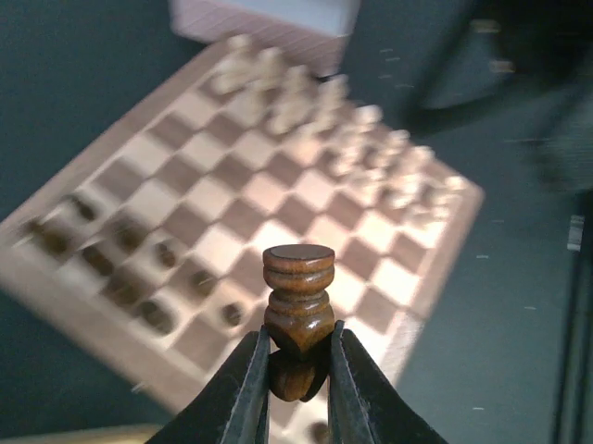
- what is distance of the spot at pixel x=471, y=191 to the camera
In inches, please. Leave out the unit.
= 13.2
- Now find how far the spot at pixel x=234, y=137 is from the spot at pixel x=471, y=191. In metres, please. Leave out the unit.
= 0.220
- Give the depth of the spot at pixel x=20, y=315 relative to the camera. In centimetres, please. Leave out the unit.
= 24.8
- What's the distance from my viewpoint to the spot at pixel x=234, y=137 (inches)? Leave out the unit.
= 12.1
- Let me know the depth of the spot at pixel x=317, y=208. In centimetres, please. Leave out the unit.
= 29.6
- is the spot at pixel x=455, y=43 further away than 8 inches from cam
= No
